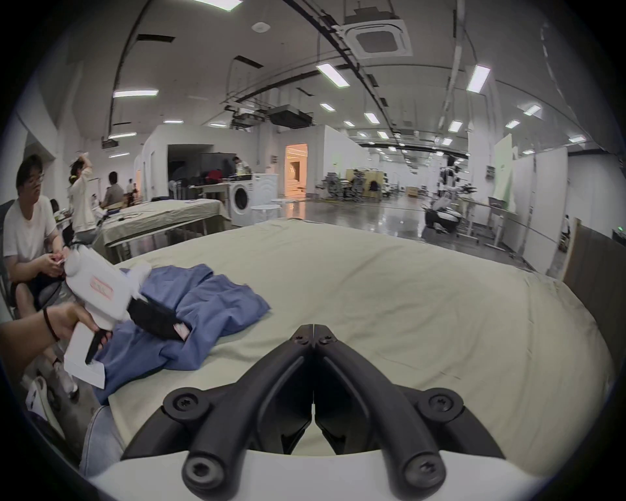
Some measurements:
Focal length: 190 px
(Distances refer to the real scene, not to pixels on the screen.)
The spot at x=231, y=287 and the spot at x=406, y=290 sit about 43.4 cm from each other.
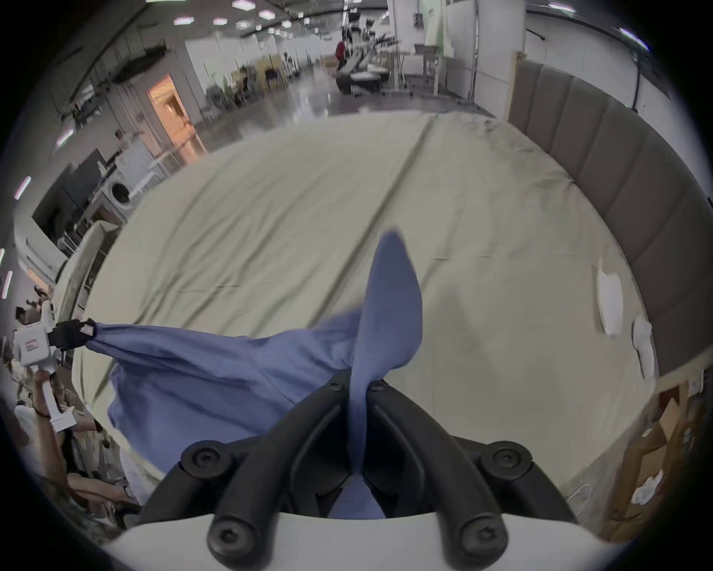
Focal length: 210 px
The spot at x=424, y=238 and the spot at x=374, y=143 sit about 36.7 cm from each other.
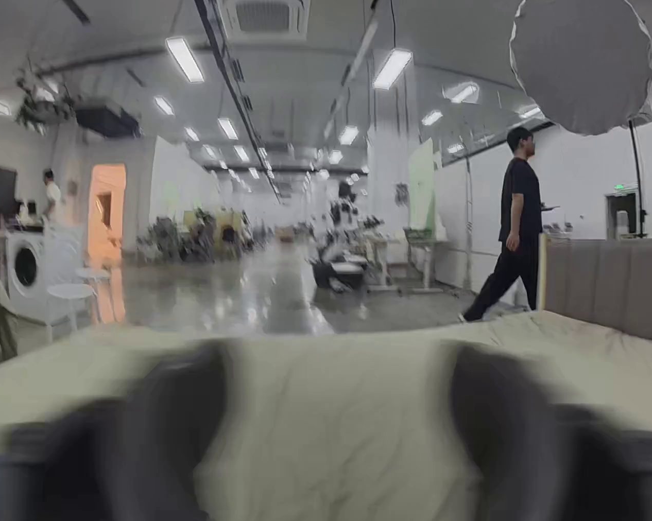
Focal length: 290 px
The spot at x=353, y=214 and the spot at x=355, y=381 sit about 366.9 cm from each other.
